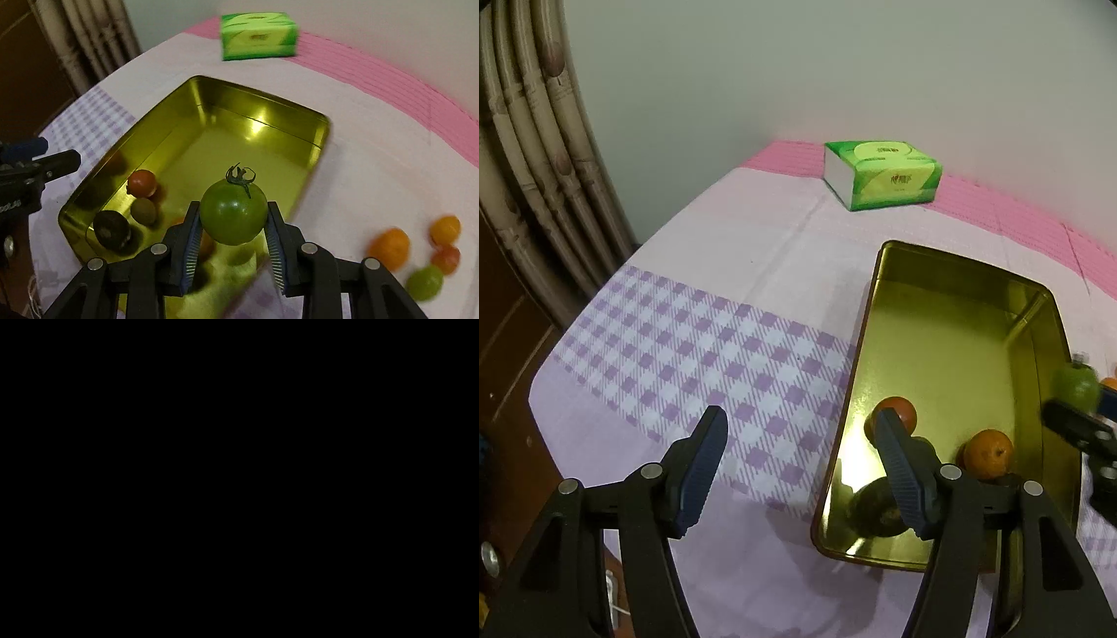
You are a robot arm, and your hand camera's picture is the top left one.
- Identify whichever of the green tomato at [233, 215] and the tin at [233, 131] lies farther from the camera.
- The farther one is the tin.
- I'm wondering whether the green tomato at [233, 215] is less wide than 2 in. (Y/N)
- Y
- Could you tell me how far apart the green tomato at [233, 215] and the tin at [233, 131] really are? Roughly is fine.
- The distance is about 16 cm.
